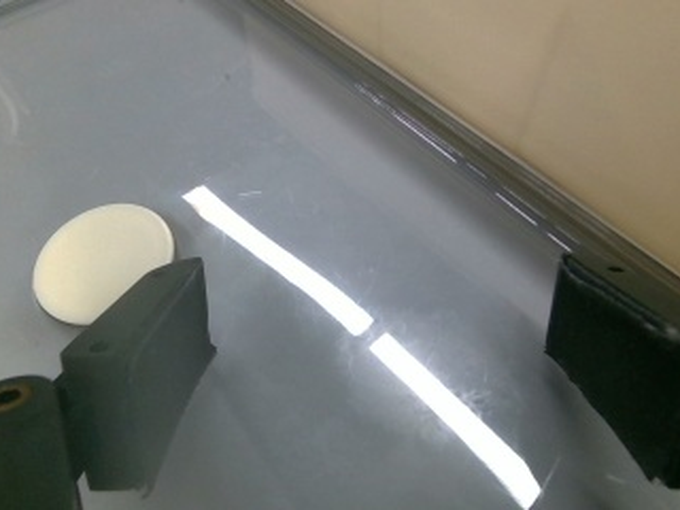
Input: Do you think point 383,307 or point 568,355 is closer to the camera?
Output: point 568,355
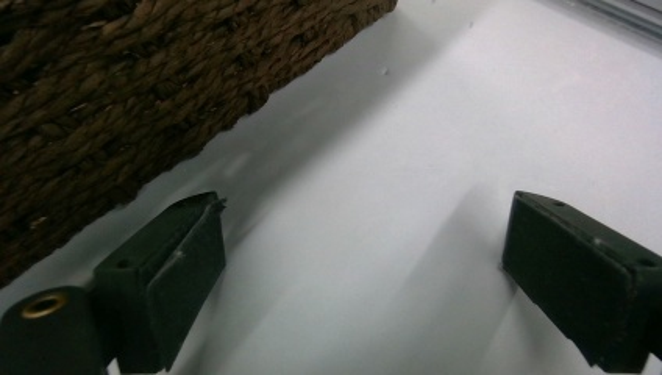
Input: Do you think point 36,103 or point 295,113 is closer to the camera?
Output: point 36,103
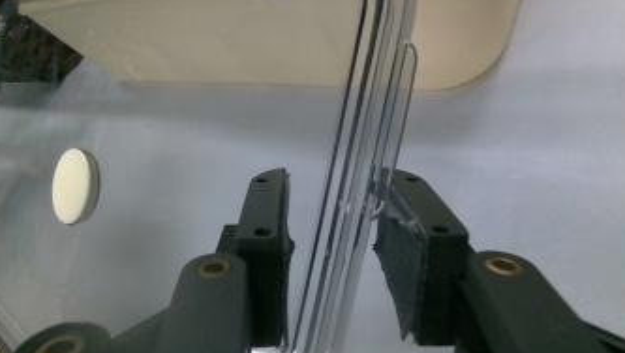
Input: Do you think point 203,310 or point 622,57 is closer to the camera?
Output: point 203,310
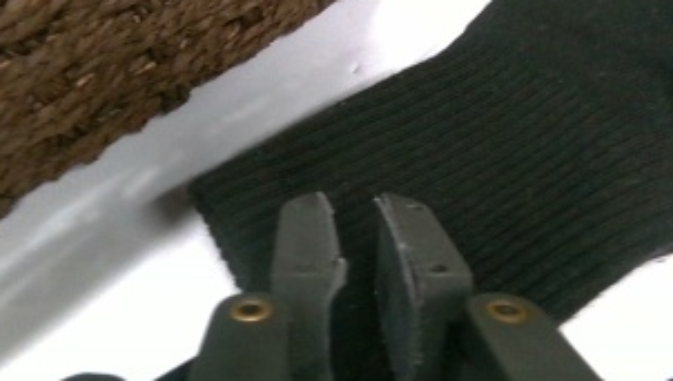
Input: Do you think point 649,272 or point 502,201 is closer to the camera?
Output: point 502,201
